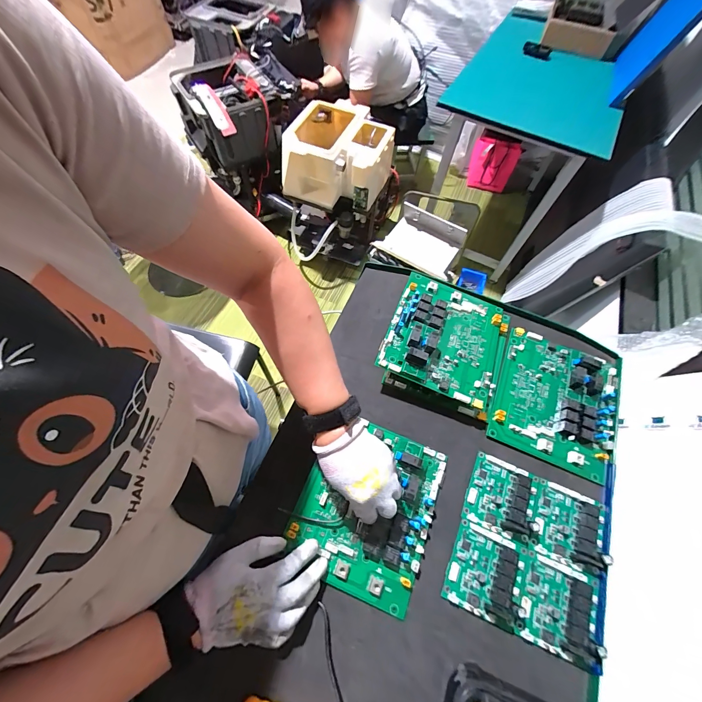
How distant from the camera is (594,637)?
0.375 m

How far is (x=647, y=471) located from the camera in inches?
27.28

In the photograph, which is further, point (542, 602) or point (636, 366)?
point (636, 366)

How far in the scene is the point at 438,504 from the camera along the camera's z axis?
1.417ft

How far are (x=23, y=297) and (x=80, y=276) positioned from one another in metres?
0.030

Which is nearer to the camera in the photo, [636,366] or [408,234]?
[636,366]

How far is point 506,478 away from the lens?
449mm

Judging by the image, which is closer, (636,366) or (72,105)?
(72,105)

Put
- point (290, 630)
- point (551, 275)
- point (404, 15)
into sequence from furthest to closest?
point (404, 15)
point (551, 275)
point (290, 630)

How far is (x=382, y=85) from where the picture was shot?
1.432 meters

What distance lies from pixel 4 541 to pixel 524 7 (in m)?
2.364

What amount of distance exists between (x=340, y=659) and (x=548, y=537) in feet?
0.977

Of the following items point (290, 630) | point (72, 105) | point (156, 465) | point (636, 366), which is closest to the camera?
point (72, 105)

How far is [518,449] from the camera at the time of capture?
0.465m

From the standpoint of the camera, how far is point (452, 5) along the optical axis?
160.5 cm

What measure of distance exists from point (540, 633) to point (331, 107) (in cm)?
162.8

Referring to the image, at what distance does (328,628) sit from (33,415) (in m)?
0.383

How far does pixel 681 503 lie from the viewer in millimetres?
624

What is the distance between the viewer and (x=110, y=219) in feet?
0.671

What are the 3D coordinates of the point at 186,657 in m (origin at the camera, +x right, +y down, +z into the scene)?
(-0.181, 0.337, 0.350)

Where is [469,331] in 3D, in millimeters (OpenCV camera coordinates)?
(194, -32, 522)

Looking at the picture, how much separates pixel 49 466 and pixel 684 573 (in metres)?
0.910

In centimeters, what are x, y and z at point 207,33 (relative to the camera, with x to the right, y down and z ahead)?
(-70.0, -154.1, 154.8)
